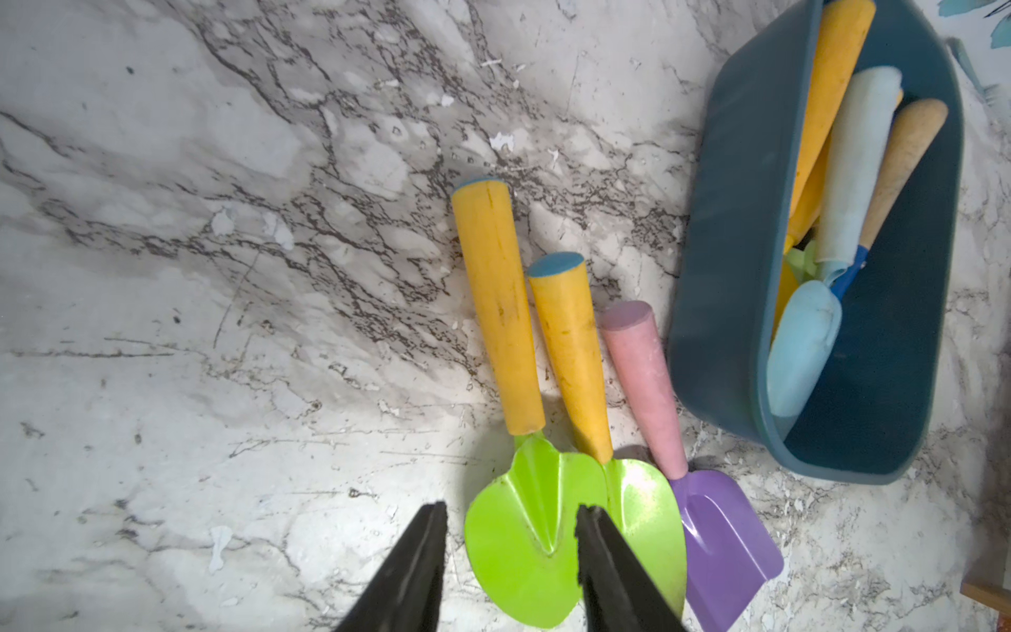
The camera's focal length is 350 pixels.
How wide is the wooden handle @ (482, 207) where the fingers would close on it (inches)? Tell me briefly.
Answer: The wooden handle @ (482, 207) has a width of 0.9 inches.
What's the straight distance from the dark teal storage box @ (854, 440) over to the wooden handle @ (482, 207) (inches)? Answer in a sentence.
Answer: Going straight from the dark teal storage box @ (854, 440) to the wooden handle @ (482, 207) covers 10.5 inches.
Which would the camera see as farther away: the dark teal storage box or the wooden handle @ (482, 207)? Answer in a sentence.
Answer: Of the dark teal storage box and the wooden handle @ (482, 207), the one with the larger depth is the dark teal storage box.
